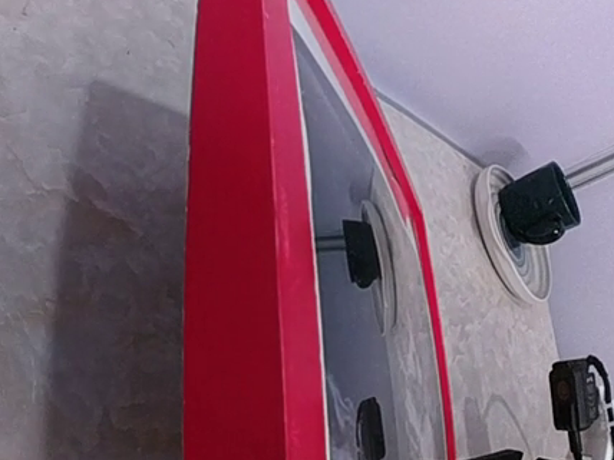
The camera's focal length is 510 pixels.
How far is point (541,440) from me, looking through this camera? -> Looks like 52.2 cm.
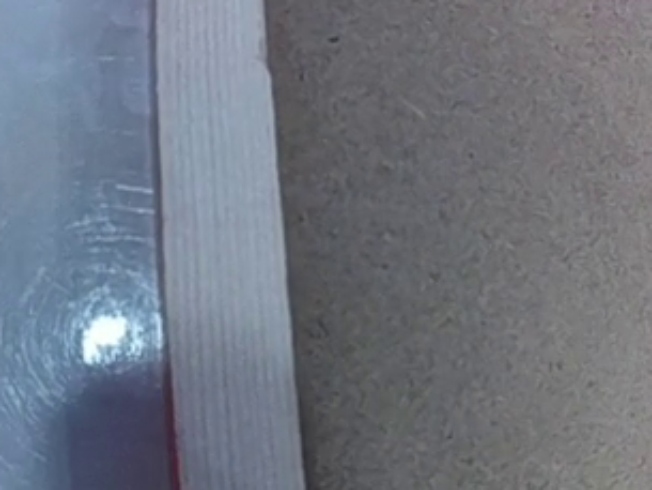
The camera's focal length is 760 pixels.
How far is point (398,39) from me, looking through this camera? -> Looks like 11.8 cm.
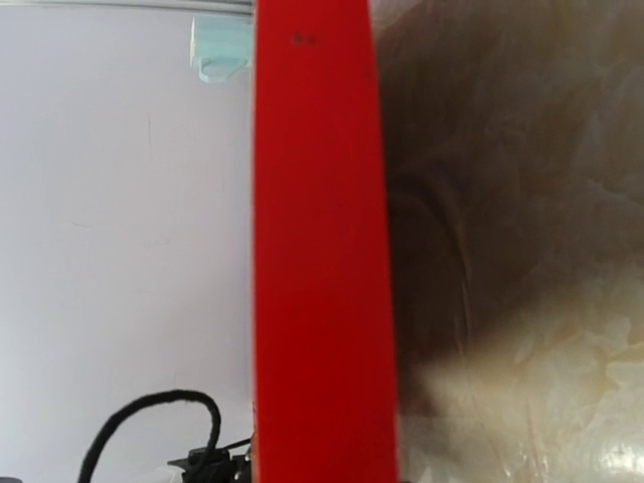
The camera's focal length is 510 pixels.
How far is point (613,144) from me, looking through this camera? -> Looks like 17.3 cm.
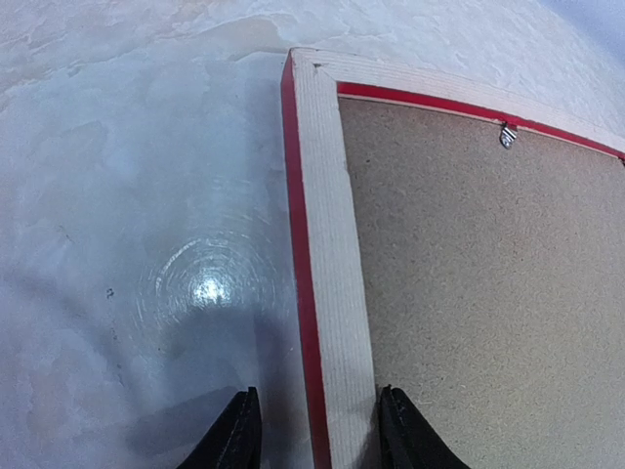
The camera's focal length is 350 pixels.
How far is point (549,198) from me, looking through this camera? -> Looks like 14.9 cm.
